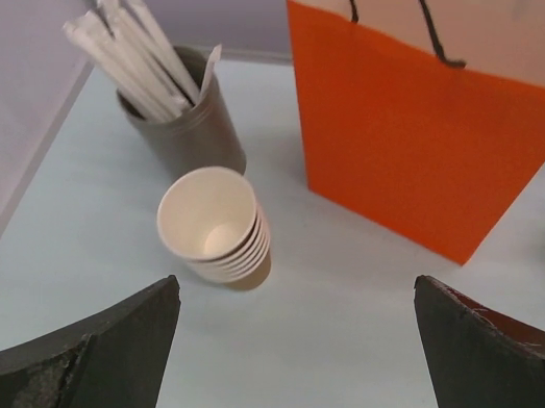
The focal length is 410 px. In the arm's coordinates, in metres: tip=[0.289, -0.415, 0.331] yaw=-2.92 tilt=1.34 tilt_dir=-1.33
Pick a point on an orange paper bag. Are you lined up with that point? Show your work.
Orange paper bag: pixel (440, 94)
Going straight down, the gripper lands at: (328, 386)
Offset right in the image: about 0.092 m
Offset up in the image: about 0.161 m
Image right, in the arm's axes = (cos(yaw), sin(yaw)) = (cos(-2.92), sin(-2.92)) = (-0.976, -0.220)
Image up, in the arm's axes = (-sin(yaw), cos(yaw)) = (0.220, -0.976)
Move = offset right * image right + offset up * image up = 0.092 * (-0.976, -0.220) + 0.161 * (0.220, -0.976) = (-0.054, -0.177) m
Target = tip + move = (0.289, -0.415) + (-0.054, -0.177) = (0.235, -0.592) m
Distance to move = sqrt((-0.054)^2 + (-0.177)^2) = 0.185 m
Lined up (within 0.02 m)? 0.185 >= 0.02, so no
